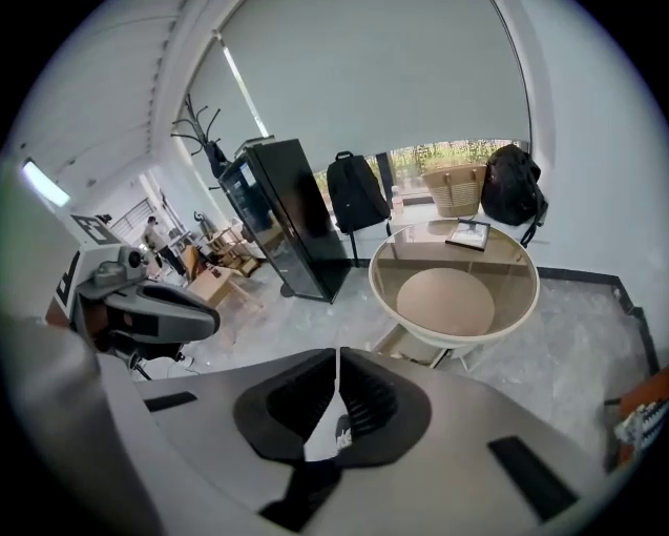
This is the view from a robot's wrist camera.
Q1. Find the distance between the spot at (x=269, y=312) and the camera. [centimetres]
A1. 145.2cm

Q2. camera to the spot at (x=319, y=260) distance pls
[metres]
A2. 1.107m

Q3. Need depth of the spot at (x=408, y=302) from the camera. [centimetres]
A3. 47.7cm

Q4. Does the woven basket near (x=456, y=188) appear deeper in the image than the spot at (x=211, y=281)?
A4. no

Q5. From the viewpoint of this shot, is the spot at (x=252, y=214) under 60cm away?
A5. no

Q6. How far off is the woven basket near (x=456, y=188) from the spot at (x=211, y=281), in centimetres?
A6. 205.2cm

